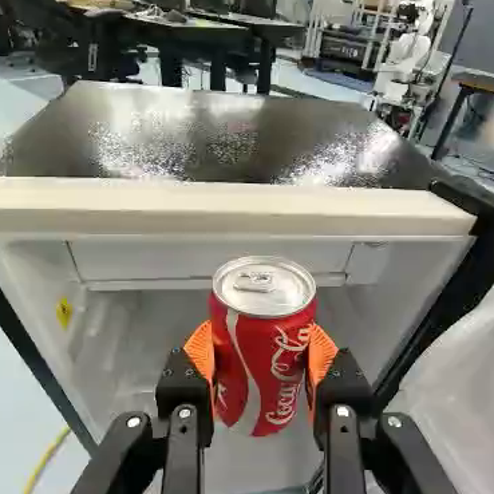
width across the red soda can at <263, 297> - 2.0 inches.
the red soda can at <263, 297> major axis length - 4.3 inches.
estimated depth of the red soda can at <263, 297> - 6.7 inches.
